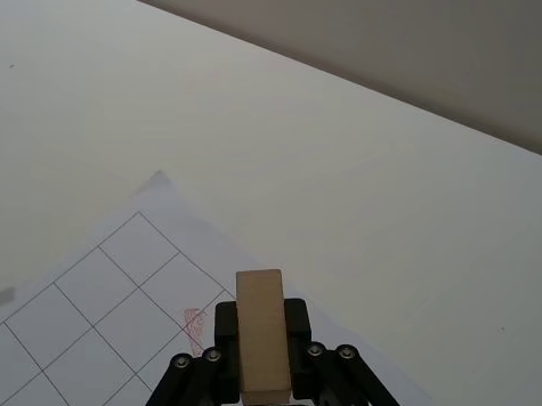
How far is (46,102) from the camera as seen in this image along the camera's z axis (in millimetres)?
345

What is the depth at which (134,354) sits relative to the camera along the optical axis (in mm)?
239

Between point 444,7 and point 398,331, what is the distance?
0.677ft

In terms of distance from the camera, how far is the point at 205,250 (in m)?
0.27

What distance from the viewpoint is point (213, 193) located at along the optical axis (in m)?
0.30

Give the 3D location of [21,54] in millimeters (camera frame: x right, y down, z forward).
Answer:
(-219, -130, 378)

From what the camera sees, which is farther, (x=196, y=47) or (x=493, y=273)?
(x=196, y=47)

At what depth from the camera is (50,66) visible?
0.37m

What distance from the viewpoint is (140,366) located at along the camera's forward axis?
23.5cm

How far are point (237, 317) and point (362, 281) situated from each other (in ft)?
0.39

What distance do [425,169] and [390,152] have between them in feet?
0.08

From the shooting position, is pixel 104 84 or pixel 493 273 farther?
pixel 104 84

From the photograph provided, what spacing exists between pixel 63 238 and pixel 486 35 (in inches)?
11.79

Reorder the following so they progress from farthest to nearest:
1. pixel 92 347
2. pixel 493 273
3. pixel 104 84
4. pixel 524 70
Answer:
1. pixel 104 84
2. pixel 524 70
3. pixel 493 273
4. pixel 92 347

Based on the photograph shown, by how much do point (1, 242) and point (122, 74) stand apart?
0.16m

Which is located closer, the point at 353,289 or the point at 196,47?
the point at 353,289

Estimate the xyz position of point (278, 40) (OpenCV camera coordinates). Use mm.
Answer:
(7, -139, 384)

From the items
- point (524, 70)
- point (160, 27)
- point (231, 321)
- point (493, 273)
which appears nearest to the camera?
point (231, 321)

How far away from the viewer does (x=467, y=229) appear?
0.926 ft

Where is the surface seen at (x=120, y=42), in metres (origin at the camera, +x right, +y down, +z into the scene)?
(-0.131, -0.139, 0.381)

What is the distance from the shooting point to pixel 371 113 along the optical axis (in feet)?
1.10

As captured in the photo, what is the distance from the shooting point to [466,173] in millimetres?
304

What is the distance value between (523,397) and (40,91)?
0.38 m
